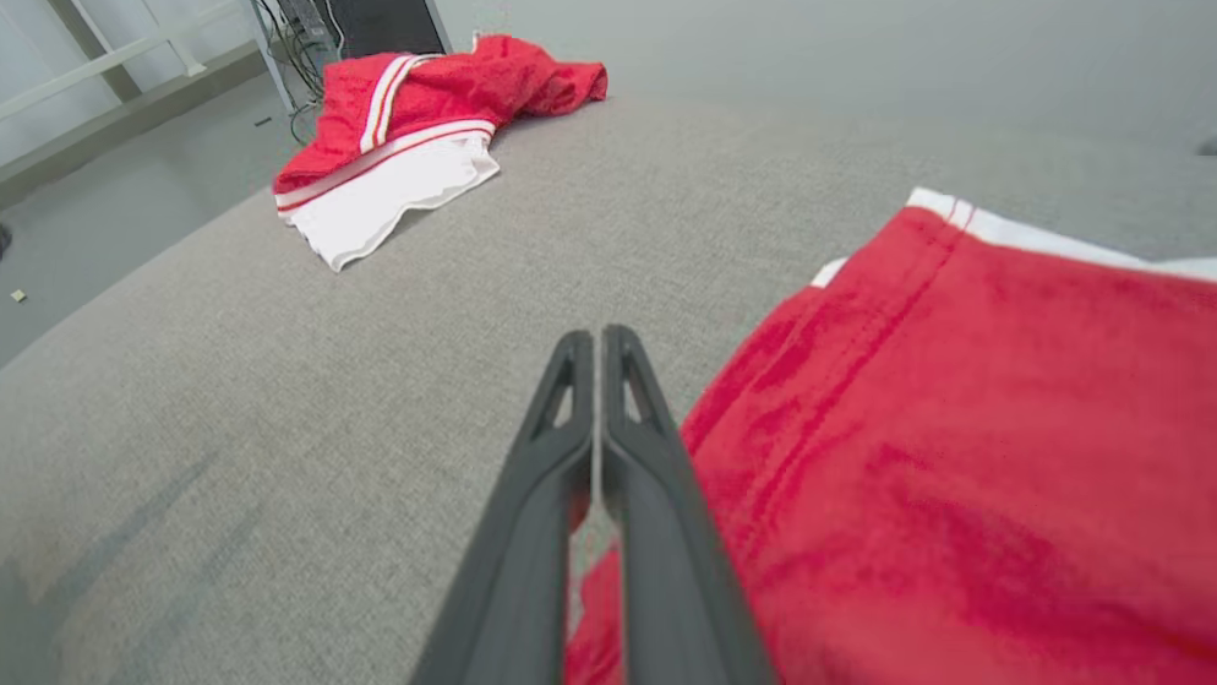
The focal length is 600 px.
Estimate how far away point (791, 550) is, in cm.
10.8
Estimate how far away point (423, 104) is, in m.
0.412
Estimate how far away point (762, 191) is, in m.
0.284
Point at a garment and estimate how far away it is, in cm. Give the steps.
Position in the image: (419, 107)
Edges: (277, 203), (533, 45)
Apparent size = √((533 - 277)² + (203 - 45)²) = 301 px
Physical size ≈ 20.0 cm
Distance = focal length · physical size / apparent size = 600 · 20.0 / 301 = 39.9 cm
